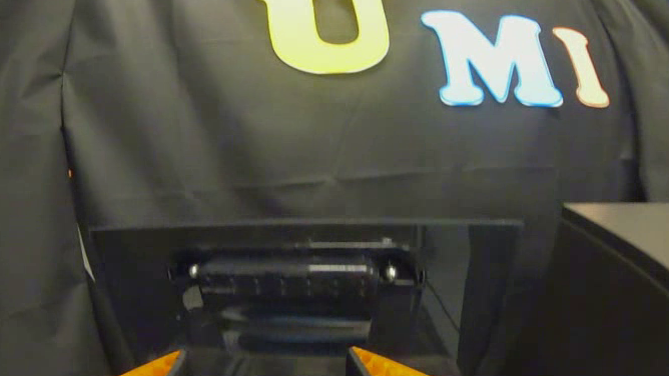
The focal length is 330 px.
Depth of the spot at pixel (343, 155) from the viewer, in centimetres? 74.9 cm
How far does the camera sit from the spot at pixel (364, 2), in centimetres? 69.6 cm
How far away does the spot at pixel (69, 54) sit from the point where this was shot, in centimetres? 52.1 cm
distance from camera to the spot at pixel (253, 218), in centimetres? 72.9 cm
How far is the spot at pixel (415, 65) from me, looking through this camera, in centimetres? 73.6 cm
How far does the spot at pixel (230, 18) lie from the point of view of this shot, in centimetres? 66.0 cm
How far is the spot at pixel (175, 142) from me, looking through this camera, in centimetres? 65.9 cm
